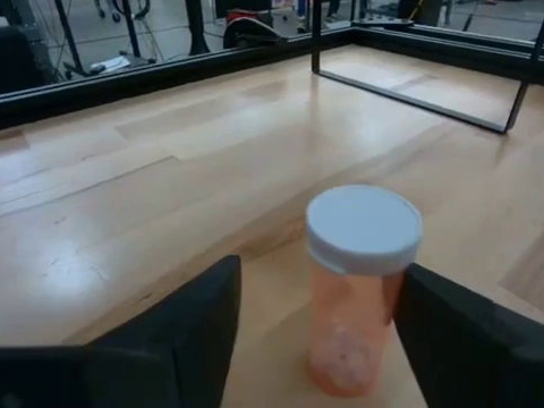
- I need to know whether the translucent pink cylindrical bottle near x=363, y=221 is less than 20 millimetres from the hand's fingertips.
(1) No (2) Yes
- (1)
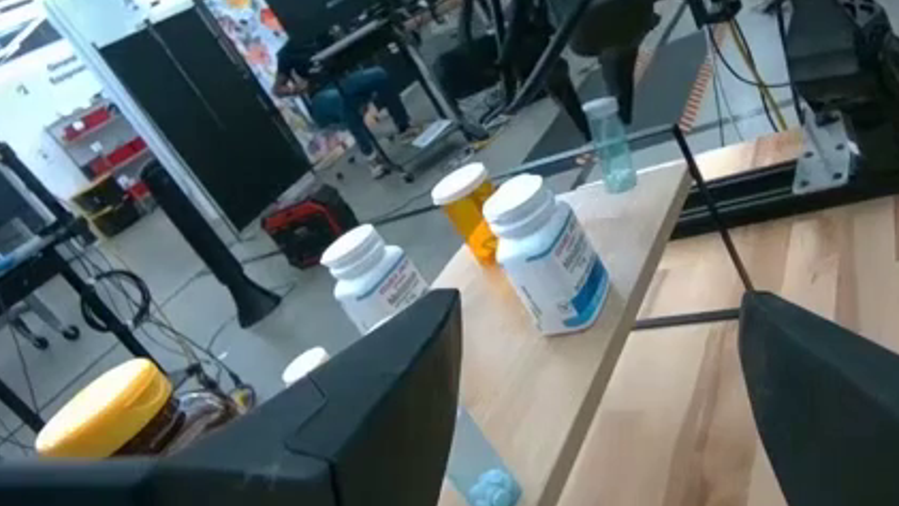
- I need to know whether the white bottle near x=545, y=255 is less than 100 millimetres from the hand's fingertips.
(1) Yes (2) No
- (2)
